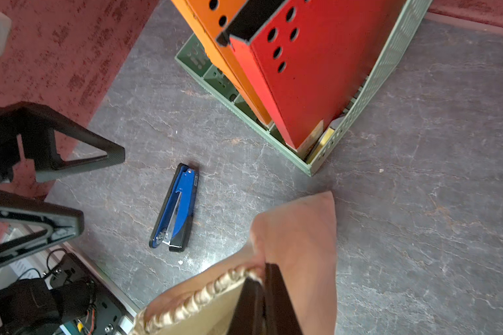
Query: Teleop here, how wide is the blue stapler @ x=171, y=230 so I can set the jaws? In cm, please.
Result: ~5.8 cm
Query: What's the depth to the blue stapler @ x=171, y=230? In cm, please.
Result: ~41.9 cm
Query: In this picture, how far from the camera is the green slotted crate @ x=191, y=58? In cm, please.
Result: ~43.9 cm
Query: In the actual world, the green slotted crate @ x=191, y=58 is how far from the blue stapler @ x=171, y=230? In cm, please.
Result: ~31.4 cm
